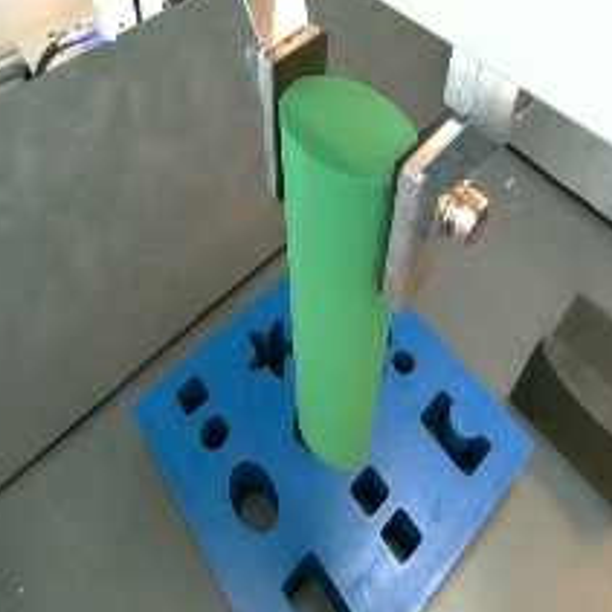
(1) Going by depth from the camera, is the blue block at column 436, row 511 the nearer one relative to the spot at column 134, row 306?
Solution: Yes.
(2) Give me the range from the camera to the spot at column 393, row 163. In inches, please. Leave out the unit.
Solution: 4.9
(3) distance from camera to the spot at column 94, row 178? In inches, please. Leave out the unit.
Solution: 16.1
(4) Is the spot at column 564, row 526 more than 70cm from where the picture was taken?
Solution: No.
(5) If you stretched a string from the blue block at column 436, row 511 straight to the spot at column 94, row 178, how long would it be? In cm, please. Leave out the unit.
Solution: 35.6
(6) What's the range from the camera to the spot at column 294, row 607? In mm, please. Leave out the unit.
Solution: 339
